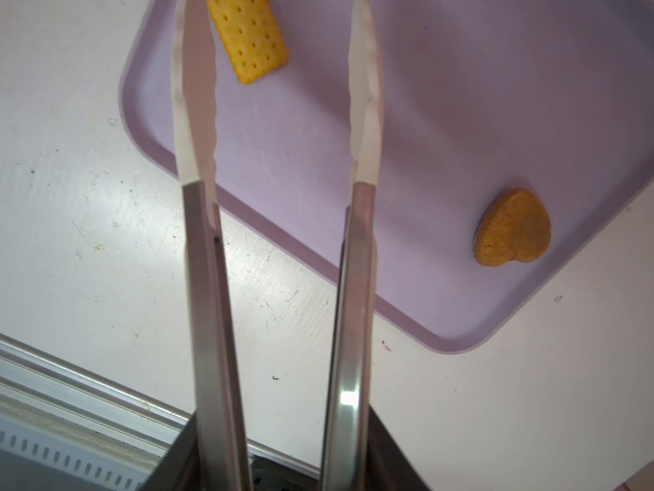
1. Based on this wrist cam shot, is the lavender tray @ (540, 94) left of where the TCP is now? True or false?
false
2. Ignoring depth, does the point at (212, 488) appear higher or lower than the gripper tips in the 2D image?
lower
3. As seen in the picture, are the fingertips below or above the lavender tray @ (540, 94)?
below
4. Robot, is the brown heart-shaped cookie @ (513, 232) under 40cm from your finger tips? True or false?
true
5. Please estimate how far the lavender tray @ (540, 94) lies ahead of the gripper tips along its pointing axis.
13.8cm
